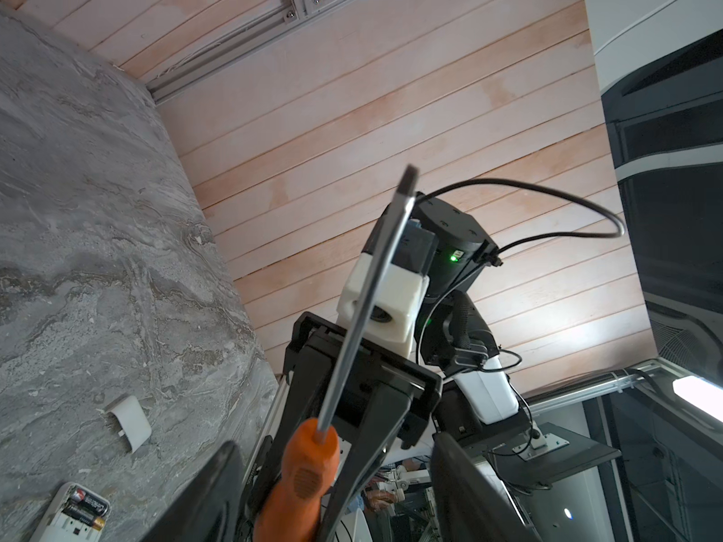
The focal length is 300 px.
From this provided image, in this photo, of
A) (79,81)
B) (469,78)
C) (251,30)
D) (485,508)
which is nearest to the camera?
(485,508)

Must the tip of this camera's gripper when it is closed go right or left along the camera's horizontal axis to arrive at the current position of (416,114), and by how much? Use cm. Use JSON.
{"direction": "right", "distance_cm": 13.1}

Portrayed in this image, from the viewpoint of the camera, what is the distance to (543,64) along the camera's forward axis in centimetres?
71.5

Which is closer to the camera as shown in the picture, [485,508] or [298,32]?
[485,508]

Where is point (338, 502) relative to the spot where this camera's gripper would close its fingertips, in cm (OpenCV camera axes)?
(-0.2, 4.7, 4.5)

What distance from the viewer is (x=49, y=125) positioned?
1.199 feet

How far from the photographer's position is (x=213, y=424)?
0.47 m

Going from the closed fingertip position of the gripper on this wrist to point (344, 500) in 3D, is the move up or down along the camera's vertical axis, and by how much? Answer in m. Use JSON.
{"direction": "down", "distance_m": 0.047}

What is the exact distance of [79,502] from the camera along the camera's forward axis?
0.823 feet

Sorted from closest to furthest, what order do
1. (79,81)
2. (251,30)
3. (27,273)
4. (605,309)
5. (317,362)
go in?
(317,362) < (27,273) < (79,81) < (251,30) < (605,309)

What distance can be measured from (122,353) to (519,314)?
848 millimetres

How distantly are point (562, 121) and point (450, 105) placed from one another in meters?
0.26

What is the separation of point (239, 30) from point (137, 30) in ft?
0.66

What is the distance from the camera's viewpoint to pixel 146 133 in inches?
22.36

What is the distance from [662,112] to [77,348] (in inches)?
123.96

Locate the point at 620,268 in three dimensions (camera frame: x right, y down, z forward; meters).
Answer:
(0.628, -0.004, 0.805)

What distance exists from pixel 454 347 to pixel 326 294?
54.3cm

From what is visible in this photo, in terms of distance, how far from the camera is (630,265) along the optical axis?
2.639 feet

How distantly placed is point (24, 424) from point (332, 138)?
68.5 cm

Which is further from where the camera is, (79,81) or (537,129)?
(537,129)

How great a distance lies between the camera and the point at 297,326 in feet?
0.67

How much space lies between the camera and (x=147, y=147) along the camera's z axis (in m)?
0.55

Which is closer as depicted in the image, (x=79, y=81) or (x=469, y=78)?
(x=79, y=81)

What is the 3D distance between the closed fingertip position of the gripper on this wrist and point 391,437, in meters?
0.09

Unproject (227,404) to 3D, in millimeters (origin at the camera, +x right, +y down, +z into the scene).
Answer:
(-247, 228, 529)

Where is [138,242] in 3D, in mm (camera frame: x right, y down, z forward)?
(-351, -42, 447)

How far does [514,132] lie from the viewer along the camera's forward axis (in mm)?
743
